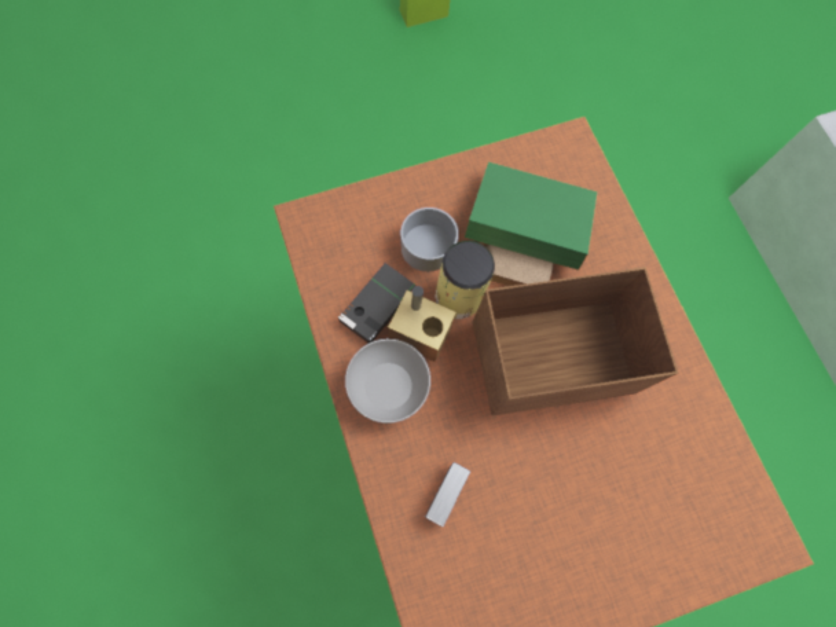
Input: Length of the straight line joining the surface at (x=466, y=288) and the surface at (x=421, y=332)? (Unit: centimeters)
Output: 9
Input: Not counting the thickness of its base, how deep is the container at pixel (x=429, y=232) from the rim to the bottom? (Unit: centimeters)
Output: 4
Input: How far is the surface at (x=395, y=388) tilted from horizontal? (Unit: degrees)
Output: 0
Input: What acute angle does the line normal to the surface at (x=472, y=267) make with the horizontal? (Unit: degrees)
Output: 90
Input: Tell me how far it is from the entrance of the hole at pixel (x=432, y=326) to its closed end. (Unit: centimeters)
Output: 5
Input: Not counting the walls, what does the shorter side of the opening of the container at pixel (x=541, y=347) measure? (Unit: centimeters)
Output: 13
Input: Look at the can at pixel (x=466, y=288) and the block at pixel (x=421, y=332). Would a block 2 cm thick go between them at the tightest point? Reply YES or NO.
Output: NO
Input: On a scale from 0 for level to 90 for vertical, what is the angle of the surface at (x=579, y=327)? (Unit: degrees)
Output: 0
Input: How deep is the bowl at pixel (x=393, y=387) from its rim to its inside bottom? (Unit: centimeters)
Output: 4
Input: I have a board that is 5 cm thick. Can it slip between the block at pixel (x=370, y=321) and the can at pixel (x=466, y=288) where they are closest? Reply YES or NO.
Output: NO
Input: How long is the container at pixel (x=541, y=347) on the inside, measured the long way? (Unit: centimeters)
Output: 20
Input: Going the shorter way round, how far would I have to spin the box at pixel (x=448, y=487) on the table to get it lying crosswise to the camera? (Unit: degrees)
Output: 62
